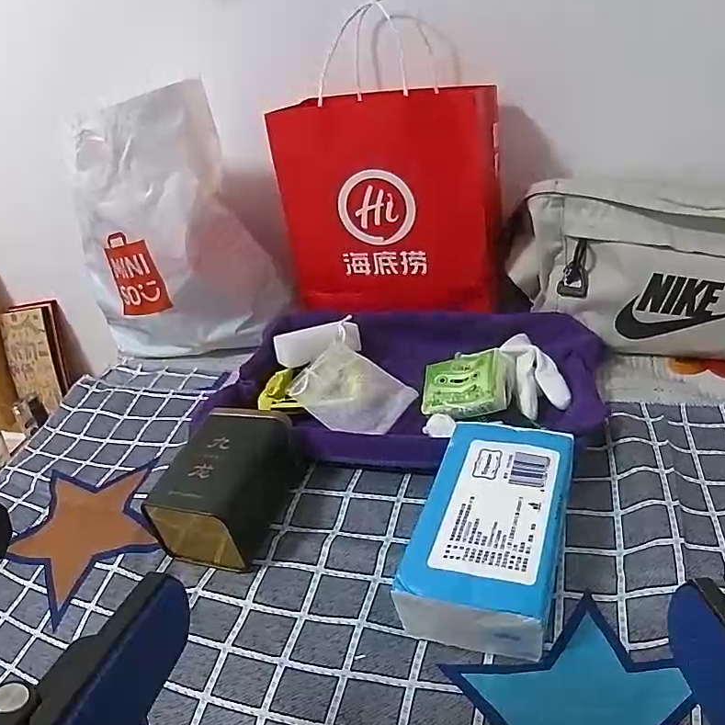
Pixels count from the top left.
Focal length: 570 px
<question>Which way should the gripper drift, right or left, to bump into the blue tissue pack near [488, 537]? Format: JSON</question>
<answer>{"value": "right"}</answer>
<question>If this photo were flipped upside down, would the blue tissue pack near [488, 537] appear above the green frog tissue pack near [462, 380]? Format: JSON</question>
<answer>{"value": "yes"}</answer>
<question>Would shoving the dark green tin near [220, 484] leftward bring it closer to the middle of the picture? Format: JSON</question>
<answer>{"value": "no"}</answer>
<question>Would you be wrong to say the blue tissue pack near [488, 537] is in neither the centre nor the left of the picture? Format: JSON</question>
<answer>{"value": "no"}</answer>
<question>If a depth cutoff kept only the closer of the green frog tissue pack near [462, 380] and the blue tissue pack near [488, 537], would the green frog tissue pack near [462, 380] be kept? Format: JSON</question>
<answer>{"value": "no"}</answer>
